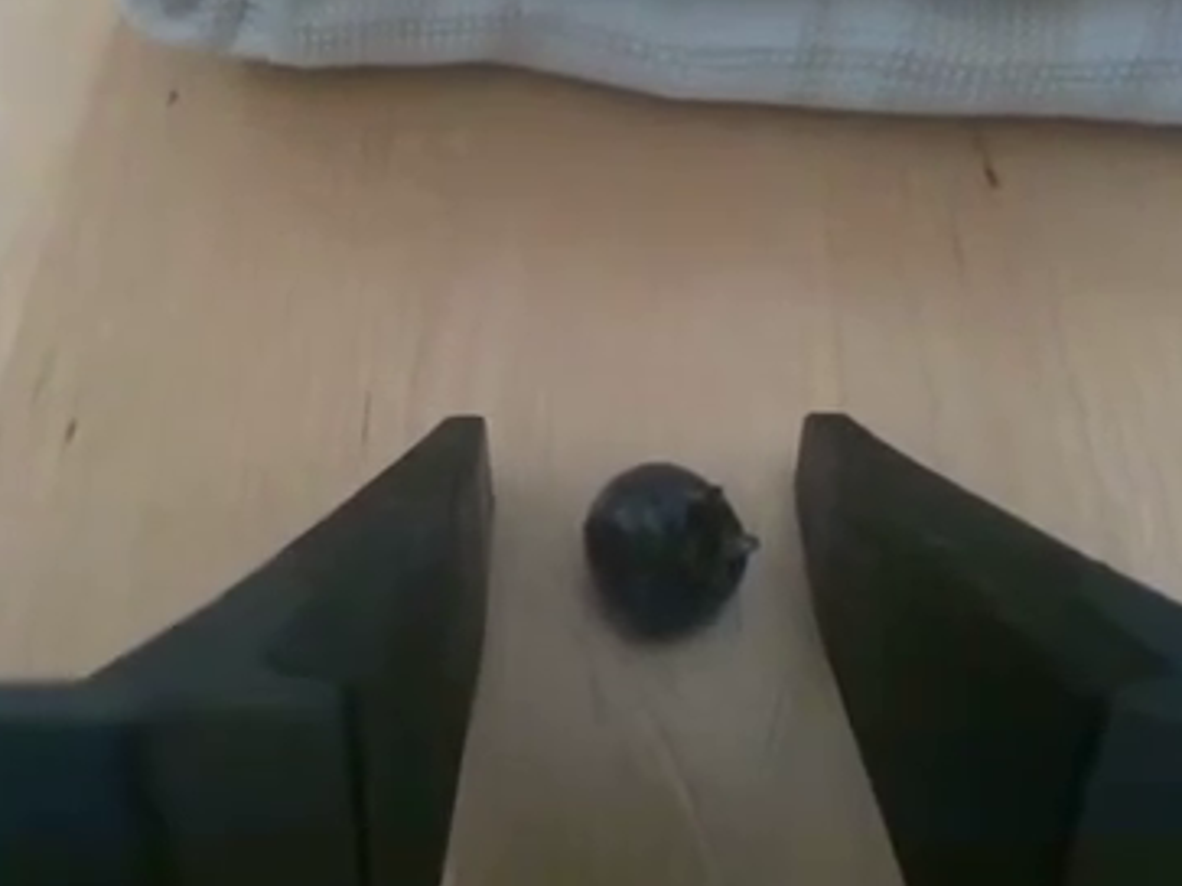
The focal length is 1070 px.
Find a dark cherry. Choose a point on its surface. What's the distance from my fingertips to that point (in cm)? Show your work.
Where the fingertips would meet: at (639, 506), depth: about 10.9 cm
Dark cherry: at (672, 542), depth: about 10.5 cm
Forward = object depth - fingertip depth = 10.5 - 10.9 = -0.4 cm
Right of the fingertips: about 0.3 cm
Down from the fingertips: about 0.3 cm
Straight-line distance = sqrt(forward^2 + right^2 + down^2) = sqrt((-0.4)^2 + 0.3^2 + 0.3^2) = 0.6 cm
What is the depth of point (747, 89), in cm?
12.4
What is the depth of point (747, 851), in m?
0.101
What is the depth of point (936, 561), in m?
0.078
